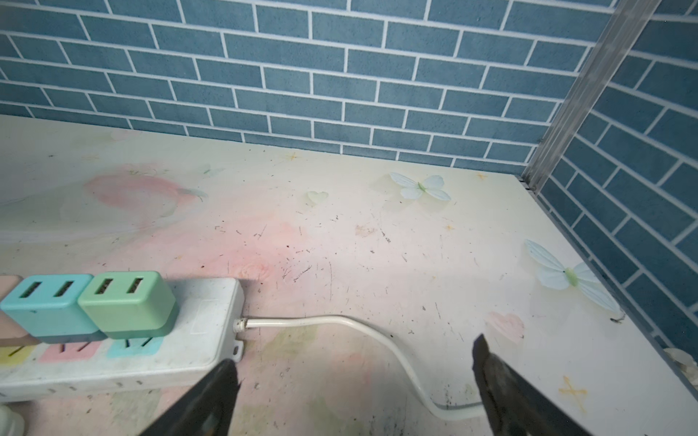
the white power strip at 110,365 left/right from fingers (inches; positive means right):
-6.7
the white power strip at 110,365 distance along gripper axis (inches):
2.1
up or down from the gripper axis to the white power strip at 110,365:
down
